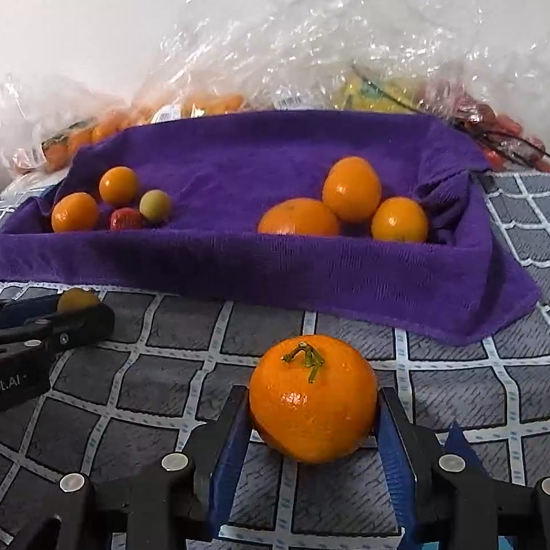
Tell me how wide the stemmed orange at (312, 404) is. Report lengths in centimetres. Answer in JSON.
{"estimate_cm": 4.1}
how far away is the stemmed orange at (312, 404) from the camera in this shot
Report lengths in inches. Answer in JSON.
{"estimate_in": 3.9}
